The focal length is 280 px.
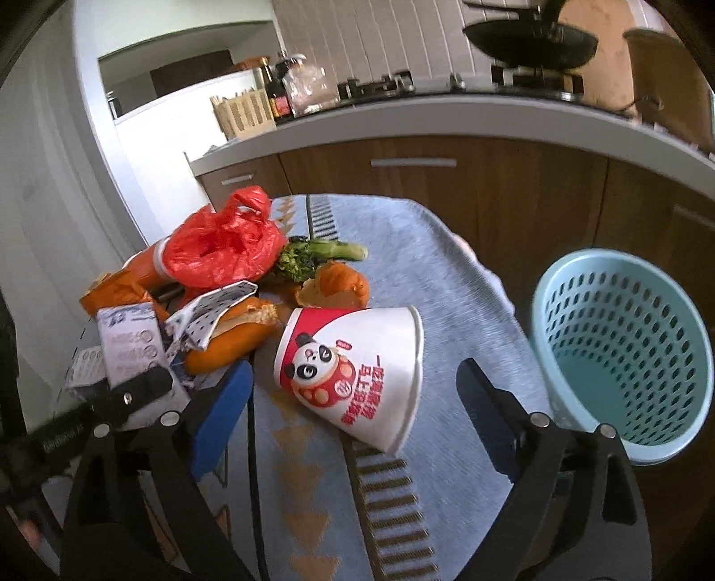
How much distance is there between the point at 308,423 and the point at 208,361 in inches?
3.56

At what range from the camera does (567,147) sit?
0.788ft

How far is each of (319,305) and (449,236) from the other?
130mm

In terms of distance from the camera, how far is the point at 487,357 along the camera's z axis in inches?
6.06

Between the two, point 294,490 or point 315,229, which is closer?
point 294,490

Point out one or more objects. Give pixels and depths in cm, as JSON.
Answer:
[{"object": "paper cup", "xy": [353, 371], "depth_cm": 13.0}, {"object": "desk", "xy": [402, 286], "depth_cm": 21.7}, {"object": "orange bread roll", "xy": [233, 335], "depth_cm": 18.1}]

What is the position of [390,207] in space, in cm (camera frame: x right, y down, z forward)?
(3.8, -9.4, 29.8)

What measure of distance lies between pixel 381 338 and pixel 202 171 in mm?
803

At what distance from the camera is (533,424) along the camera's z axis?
0.06m

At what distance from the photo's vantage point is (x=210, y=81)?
61.2 centimetres

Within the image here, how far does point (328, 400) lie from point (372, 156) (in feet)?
1.31

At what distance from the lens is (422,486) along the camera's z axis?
4.32 inches

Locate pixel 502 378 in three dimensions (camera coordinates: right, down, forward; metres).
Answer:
(0.086, 0.052, 0.141)

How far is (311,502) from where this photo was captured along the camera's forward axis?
0.364 feet

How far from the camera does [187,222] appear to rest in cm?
17.1

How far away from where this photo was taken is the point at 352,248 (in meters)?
0.25

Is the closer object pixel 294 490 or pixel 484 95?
pixel 294 490

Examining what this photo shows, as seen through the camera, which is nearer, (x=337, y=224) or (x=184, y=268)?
(x=184, y=268)
